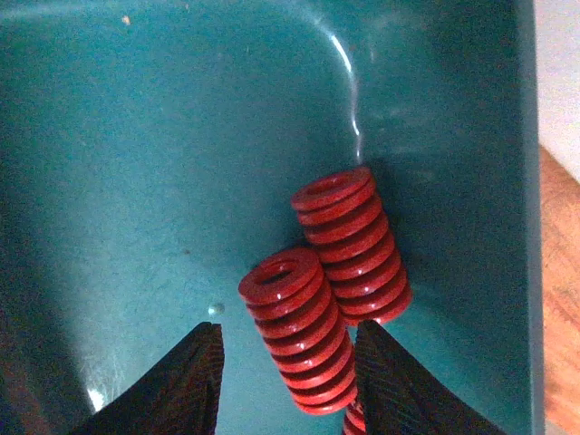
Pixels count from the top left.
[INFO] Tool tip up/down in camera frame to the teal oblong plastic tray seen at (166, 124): up
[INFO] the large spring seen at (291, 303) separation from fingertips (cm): 1.4
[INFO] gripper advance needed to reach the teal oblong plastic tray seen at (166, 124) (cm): 4.5
